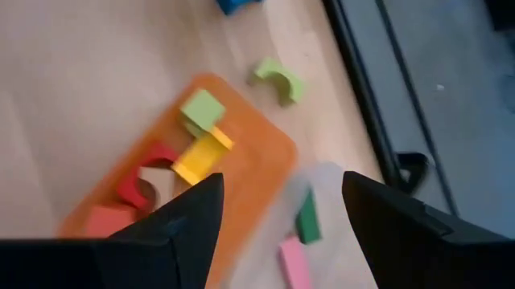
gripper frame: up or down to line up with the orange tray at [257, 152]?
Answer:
down
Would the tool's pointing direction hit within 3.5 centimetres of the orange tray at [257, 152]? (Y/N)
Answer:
N
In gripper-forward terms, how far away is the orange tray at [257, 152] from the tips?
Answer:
~20.0 centimetres
